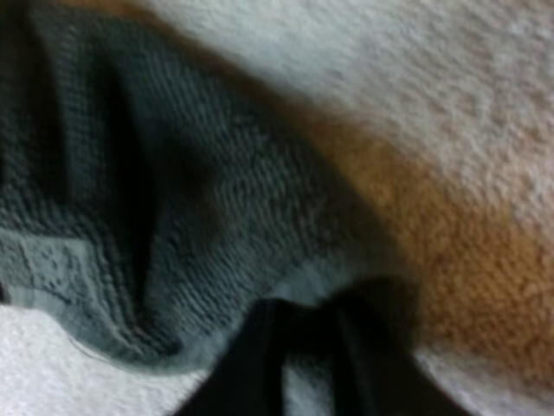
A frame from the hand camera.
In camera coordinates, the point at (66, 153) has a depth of 152 mm.
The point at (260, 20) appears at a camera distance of 148 mm.
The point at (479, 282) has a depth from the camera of 128 mm.
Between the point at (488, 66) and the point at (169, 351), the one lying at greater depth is the point at (169, 351).
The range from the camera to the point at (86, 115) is 150 mm.
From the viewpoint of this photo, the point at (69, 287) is 167 mm away.
